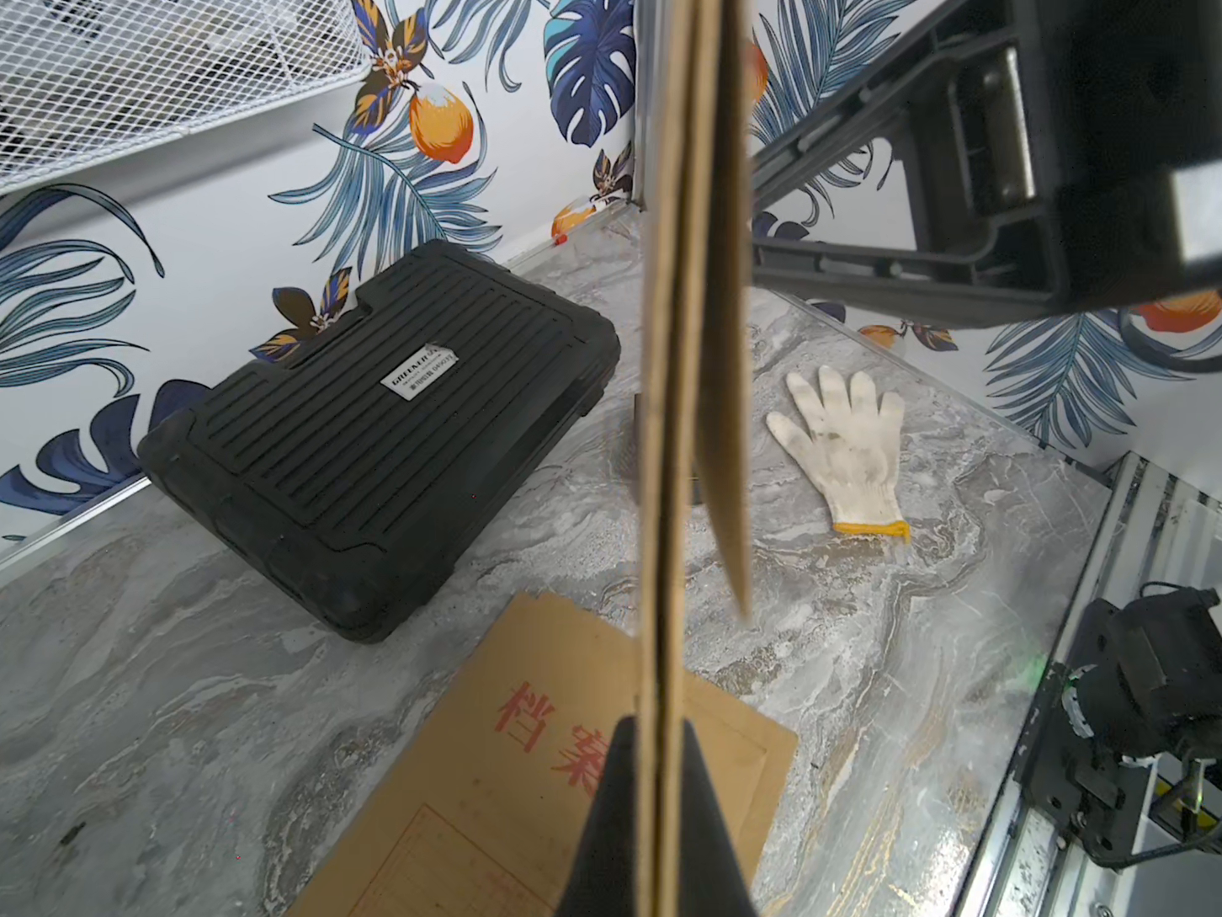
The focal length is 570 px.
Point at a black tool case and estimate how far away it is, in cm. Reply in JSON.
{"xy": [348, 457], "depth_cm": 47.6}
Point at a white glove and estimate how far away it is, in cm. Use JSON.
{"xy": [848, 457], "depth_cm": 60.1}
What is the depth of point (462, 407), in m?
0.518
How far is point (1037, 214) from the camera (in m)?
0.120
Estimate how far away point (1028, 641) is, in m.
0.499
